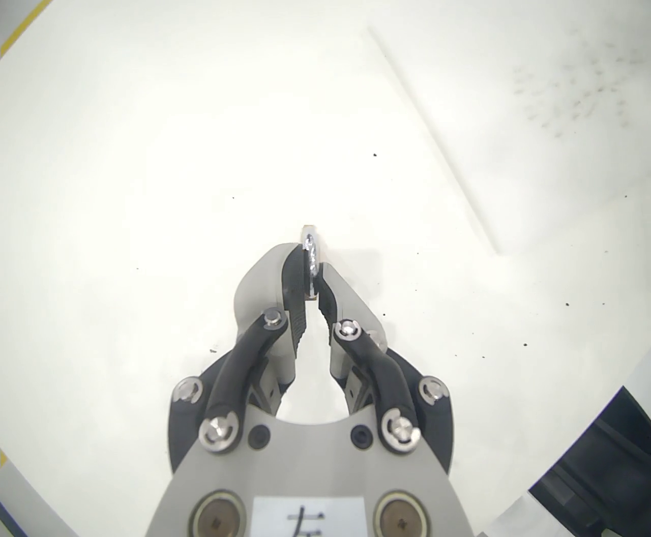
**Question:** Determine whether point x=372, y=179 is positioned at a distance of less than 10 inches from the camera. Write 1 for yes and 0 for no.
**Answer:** 1

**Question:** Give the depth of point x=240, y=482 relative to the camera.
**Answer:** Around 2.4 inches.

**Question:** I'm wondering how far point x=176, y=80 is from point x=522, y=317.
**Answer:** Around 12.3 inches.

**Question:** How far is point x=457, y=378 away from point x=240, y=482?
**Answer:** Around 6.8 inches.

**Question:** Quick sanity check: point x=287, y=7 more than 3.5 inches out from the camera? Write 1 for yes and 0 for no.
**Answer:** 1

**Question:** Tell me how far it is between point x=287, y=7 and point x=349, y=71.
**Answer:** Around 2.8 inches.

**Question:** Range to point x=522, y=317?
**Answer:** Around 6.8 inches.

